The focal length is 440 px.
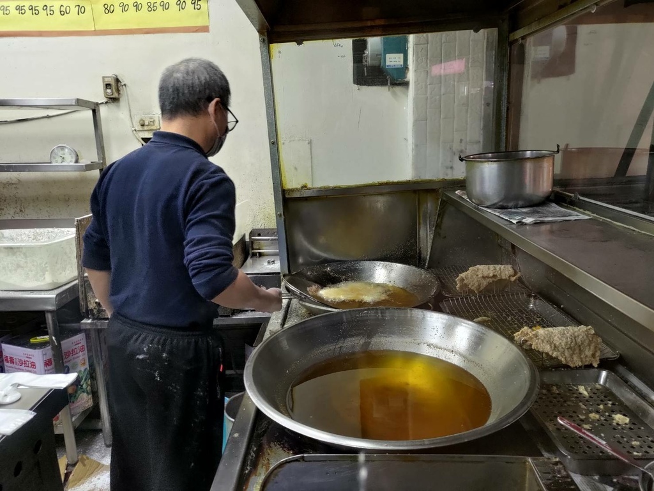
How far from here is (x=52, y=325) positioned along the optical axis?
2248mm

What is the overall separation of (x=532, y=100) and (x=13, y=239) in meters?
2.90

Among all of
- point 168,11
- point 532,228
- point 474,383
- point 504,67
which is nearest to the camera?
point 474,383

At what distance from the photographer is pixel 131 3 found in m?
2.63

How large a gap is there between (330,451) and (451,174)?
58.1 inches

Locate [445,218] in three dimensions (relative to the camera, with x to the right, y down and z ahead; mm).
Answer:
(507, -113, 1876)

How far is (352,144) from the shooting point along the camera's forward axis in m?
2.00

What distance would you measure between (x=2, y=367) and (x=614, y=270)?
9.43 ft

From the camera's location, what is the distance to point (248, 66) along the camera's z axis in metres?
2.69

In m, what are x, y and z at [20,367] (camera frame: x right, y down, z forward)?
(-1.62, 0.65, 2.31)

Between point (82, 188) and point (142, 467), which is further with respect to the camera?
point (82, 188)

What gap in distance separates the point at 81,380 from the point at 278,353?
1.91 meters

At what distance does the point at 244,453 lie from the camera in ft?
2.65

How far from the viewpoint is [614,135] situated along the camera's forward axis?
160 cm

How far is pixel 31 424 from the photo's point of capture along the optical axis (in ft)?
3.96

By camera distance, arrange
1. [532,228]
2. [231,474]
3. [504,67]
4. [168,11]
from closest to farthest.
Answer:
[231,474]
[532,228]
[504,67]
[168,11]

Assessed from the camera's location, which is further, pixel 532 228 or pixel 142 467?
pixel 142 467

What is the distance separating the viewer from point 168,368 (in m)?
1.44

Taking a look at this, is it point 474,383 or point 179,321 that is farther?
point 179,321

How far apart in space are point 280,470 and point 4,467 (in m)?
0.90

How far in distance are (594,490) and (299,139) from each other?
1.59 meters

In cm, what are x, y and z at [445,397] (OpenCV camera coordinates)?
(26, 33, 95)

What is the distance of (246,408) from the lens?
3.14ft
